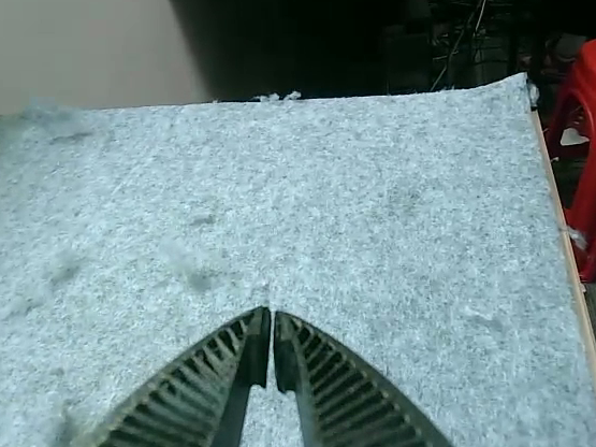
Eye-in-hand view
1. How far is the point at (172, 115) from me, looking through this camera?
approximately 41.4 centimetres
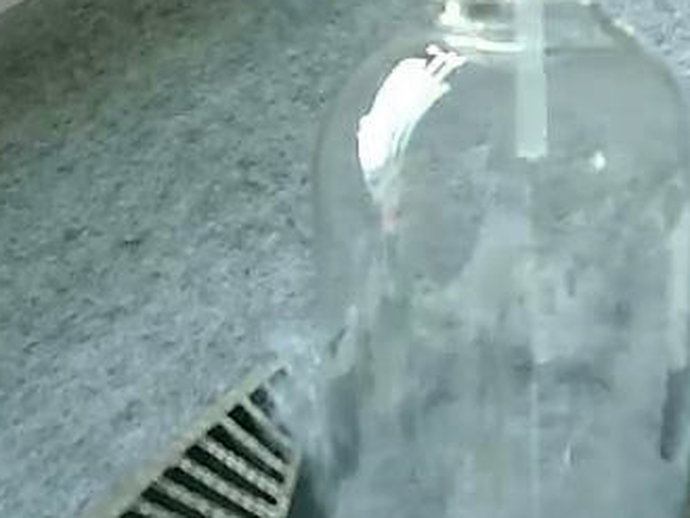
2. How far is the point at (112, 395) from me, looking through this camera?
approximately 27.9 centimetres
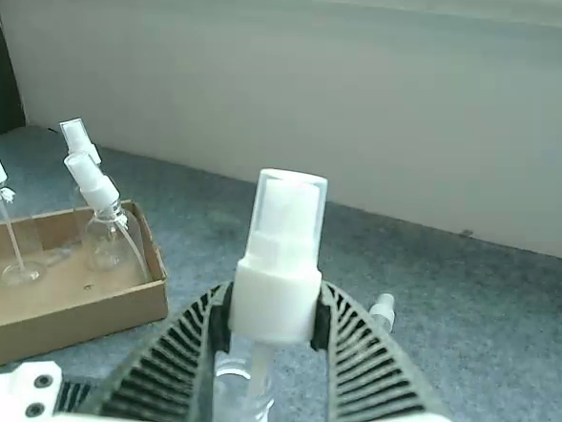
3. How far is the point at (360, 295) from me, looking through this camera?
approximately 41.1 centimetres
